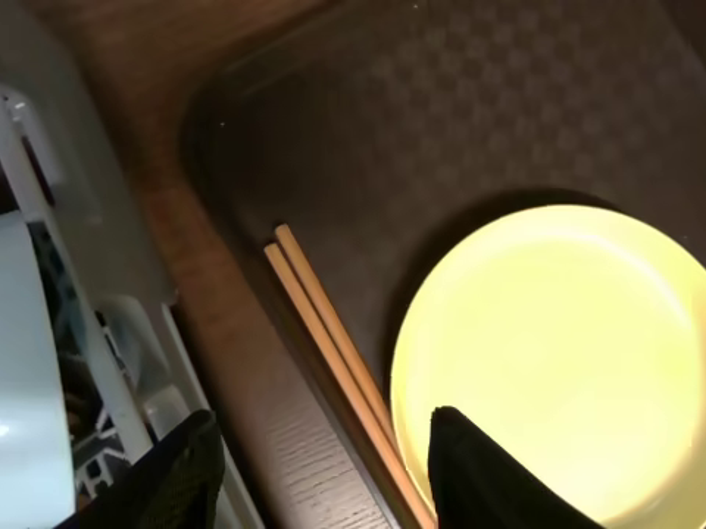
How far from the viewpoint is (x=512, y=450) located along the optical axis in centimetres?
26.2

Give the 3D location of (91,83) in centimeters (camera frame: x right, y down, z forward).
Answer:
(-14.3, -10.0, 25.0)

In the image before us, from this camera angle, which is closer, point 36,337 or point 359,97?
point 36,337

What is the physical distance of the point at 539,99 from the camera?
0.277 metres

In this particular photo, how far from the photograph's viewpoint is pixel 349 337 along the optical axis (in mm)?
254

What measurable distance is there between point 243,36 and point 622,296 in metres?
0.254

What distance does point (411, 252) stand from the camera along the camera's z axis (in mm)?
263

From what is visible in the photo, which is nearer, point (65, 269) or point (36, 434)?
point (36, 434)

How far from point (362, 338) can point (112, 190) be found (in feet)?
0.481

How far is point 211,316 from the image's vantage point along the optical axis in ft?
0.814

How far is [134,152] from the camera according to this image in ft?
0.818

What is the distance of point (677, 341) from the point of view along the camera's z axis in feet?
0.898

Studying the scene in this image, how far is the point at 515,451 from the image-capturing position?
26.2 centimetres

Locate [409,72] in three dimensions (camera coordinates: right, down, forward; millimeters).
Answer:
(31, -107, 270)

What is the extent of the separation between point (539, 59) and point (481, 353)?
0.555ft

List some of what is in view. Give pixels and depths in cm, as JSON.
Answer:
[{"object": "rack", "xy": [62, 191], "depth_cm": 16.7}]

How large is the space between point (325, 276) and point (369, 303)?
2.8cm

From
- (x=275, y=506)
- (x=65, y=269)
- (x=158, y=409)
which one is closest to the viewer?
(x=65, y=269)
